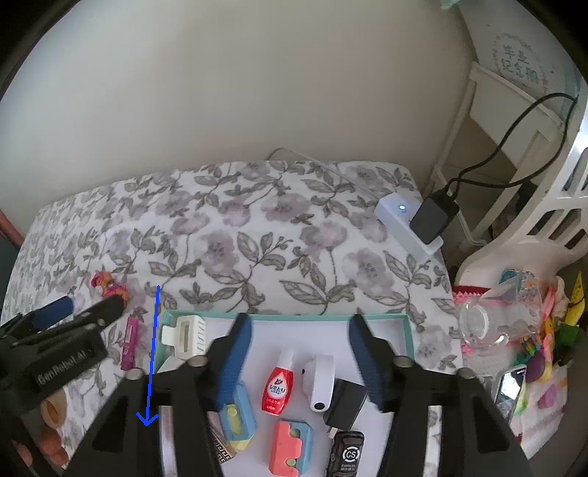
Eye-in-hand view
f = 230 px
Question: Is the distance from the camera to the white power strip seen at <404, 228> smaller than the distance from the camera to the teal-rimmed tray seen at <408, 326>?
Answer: No

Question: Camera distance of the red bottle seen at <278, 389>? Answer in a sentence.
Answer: From where the picture was taken, the red bottle seen at <278, 389> is about 20.5cm away.

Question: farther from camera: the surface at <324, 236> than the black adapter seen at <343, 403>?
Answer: Yes

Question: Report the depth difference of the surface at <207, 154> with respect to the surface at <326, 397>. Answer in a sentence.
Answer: Measured from the camera, the surface at <207, 154> sits behind the surface at <326, 397> by 24.2cm.

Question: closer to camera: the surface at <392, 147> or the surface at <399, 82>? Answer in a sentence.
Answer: Of the surface at <392, 147> and the surface at <399, 82>, the lower depth value goes to the surface at <399, 82>.

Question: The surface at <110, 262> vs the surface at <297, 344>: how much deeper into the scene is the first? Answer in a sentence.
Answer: Seen from the camera, the surface at <110, 262> lies further off than the surface at <297, 344> by about 5.2cm.

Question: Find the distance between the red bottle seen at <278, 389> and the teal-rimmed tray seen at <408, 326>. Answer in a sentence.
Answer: Taking depth into account, the red bottle seen at <278, 389> and the teal-rimmed tray seen at <408, 326> are 16.1cm apart.

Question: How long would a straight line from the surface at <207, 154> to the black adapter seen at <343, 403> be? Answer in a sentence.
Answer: From the surface at <207, 154> to the black adapter seen at <343, 403> it is 50.0cm.

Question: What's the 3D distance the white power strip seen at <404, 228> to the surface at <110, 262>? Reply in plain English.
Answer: Straight-line distance, the white power strip seen at <404, 228> to the surface at <110, 262>: 49.3cm.

